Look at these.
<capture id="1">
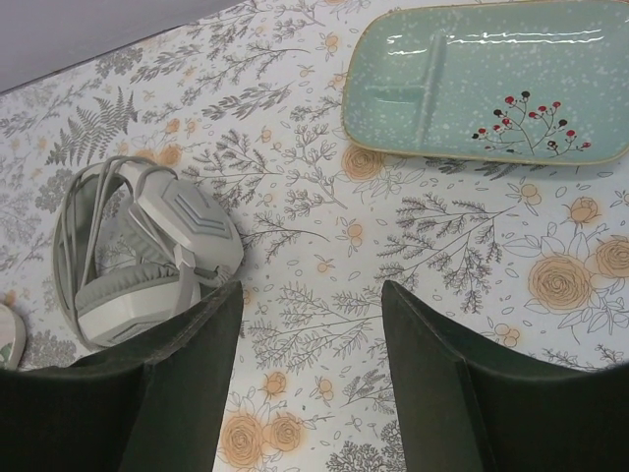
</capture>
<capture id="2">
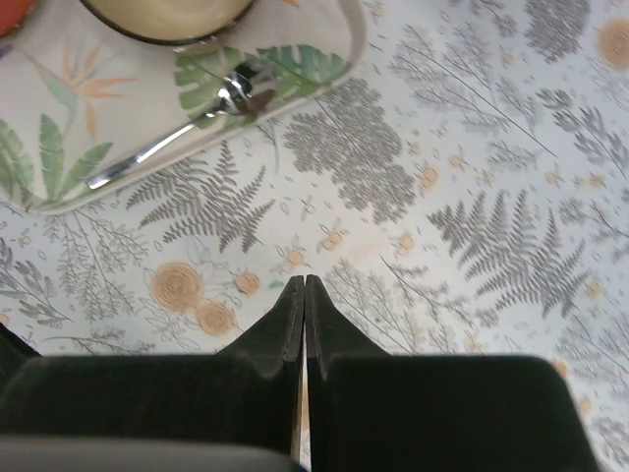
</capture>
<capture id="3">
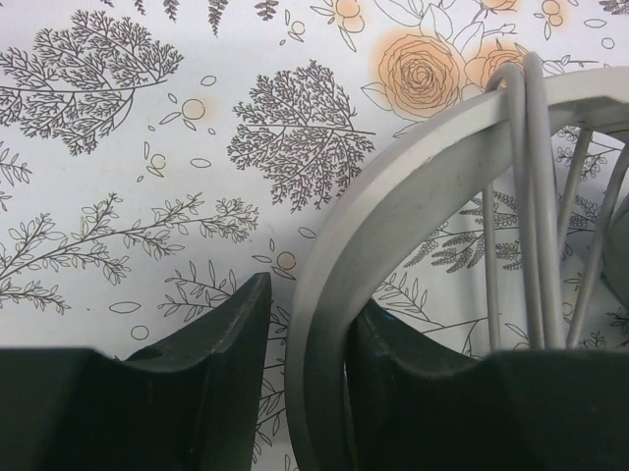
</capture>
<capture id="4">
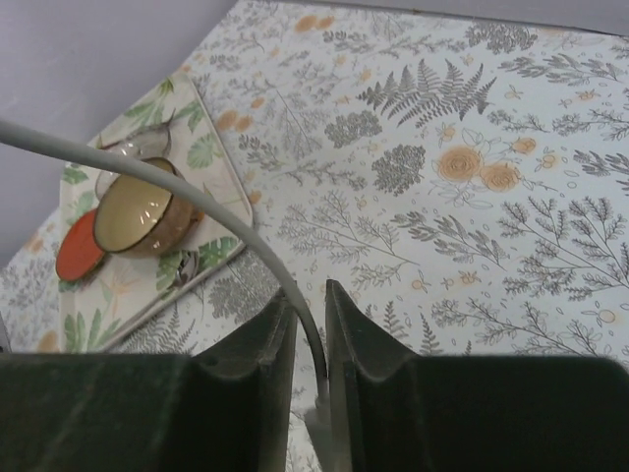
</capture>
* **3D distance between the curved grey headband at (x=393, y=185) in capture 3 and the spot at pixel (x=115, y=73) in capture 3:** 0.127 m
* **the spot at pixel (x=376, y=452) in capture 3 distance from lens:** 0.078 m
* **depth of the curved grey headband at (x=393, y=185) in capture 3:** 0.098 m
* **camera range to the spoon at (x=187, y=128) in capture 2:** 0.300 m
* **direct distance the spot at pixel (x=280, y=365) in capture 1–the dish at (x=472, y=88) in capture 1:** 0.282 m
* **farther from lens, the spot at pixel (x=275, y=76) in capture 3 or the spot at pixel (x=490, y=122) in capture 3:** the spot at pixel (x=275, y=76) in capture 3
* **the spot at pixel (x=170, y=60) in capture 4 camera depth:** 0.752 m
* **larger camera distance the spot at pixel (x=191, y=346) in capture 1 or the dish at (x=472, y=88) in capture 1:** the dish at (x=472, y=88) in capture 1
